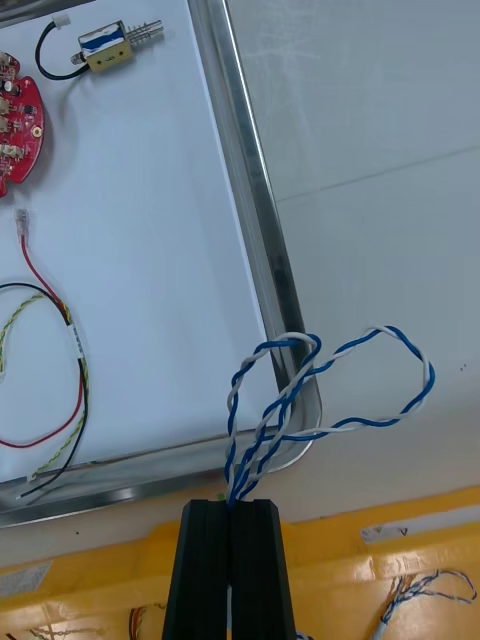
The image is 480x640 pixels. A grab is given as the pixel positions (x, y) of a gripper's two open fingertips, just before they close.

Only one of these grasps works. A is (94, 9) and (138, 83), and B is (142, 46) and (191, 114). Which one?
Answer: A

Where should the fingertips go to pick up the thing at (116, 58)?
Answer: [[103, 18], [126, 79]]

